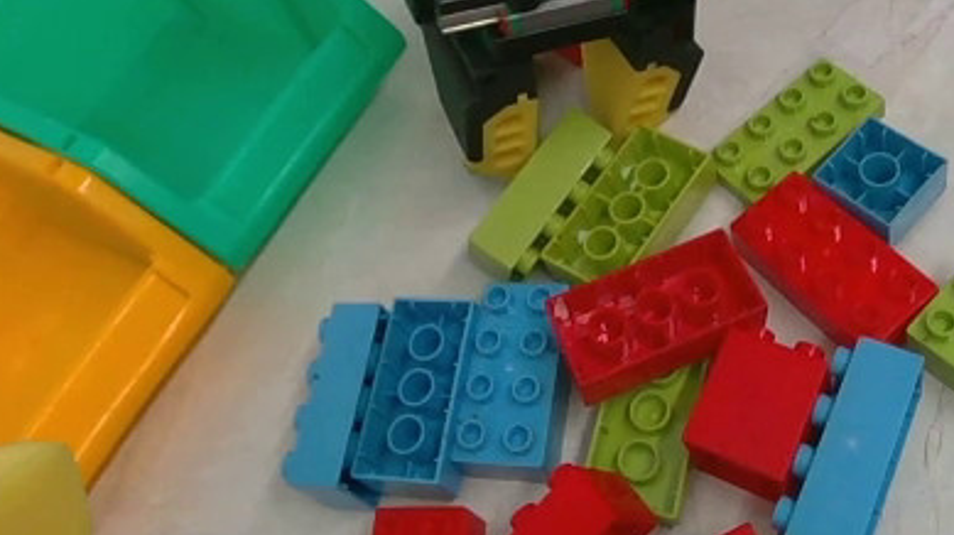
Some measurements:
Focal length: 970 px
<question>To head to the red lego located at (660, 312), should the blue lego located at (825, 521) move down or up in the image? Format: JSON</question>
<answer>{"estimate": "up"}</answer>
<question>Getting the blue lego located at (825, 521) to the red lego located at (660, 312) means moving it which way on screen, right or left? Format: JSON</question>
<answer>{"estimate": "left"}</answer>
